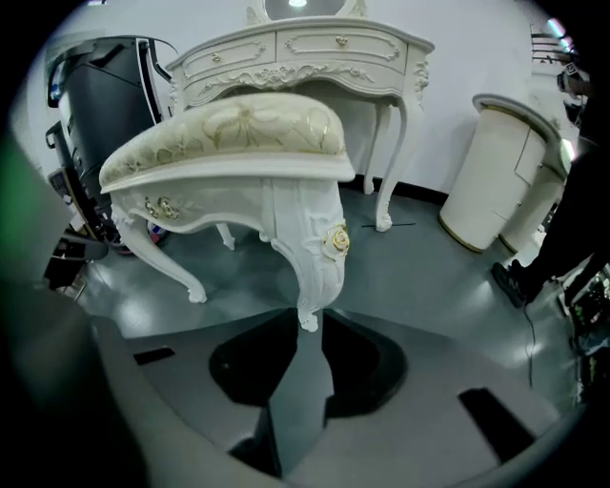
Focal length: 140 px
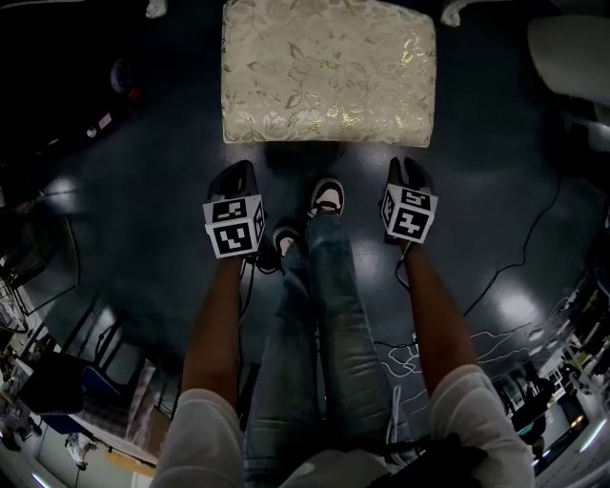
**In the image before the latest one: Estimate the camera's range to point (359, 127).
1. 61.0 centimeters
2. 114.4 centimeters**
1. 61.0 centimeters

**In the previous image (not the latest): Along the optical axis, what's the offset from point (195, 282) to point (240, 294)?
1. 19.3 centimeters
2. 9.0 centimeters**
2. 9.0 centimeters

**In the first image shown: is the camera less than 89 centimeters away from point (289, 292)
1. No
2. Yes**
2. Yes

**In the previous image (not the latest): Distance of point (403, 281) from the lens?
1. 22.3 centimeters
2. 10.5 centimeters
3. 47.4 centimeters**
3. 47.4 centimeters

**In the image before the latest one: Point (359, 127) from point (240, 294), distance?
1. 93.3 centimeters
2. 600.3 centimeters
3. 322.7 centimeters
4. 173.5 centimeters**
1. 93.3 centimeters

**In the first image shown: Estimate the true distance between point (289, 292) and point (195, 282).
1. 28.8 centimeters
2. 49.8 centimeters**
1. 28.8 centimeters

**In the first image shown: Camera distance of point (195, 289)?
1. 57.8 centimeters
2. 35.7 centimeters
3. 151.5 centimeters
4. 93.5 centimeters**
2. 35.7 centimeters

